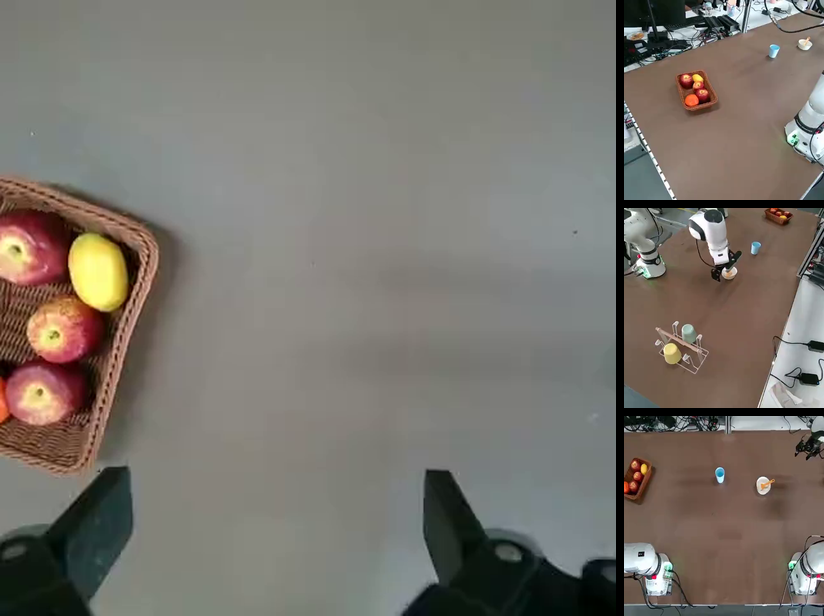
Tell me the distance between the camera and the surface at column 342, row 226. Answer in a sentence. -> Judging by eye, the surface at column 342, row 226 is 570 millimetres from the camera.
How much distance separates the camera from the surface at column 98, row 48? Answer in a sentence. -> In this image, the depth of the surface at column 98, row 48 is roughly 543 millimetres.
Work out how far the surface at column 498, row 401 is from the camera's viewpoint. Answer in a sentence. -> The image puts the surface at column 498, row 401 at a depth of 599 millimetres.
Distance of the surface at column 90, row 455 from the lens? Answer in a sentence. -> The surface at column 90, row 455 has a depth from the camera of 548 millimetres.
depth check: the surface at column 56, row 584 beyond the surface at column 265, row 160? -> no
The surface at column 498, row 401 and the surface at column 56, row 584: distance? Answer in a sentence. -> The distance separating the surface at column 498, row 401 and the surface at column 56, row 584 is roughly 590 millimetres.
